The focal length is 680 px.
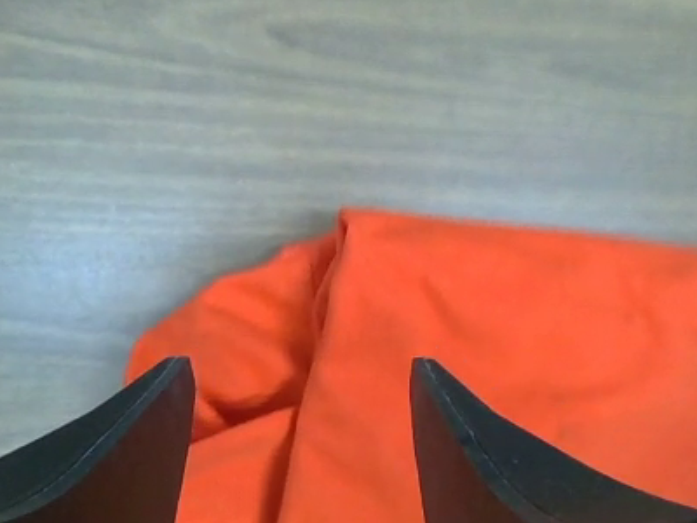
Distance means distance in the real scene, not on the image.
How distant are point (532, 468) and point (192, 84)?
211 mm

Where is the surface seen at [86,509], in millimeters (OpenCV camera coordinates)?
(-33, 31, 82)

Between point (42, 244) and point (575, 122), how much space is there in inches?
8.45

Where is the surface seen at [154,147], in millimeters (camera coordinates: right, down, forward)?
(-72, -42, 253)

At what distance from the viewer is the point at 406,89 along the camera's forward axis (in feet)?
0.890

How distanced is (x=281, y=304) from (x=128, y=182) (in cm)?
7.3

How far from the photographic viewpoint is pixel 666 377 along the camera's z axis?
26.3 centimetres

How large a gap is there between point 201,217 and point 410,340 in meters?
0.090

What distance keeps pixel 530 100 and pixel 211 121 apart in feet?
0.420

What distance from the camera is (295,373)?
245 millimetres

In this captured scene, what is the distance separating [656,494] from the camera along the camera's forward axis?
0.262m

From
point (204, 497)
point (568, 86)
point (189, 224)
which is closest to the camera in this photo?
point (204, 497)

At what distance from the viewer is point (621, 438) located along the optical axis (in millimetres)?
259

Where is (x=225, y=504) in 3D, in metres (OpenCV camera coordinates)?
(-0.043, 0.085, 0.235)

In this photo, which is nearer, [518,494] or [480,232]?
[518,494]

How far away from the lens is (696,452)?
26.7 cm

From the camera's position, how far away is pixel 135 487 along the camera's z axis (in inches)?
4.04

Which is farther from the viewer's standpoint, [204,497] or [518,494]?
[204,497]

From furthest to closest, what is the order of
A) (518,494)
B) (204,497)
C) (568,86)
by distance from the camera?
1. (568,86)
2. (204,497)
3. (518,494)

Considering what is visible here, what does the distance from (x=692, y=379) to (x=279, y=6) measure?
0.704 ft

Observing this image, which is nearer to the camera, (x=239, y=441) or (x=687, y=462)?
(x=239, y=441)

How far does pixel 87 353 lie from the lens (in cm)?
24.7

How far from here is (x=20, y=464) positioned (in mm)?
85
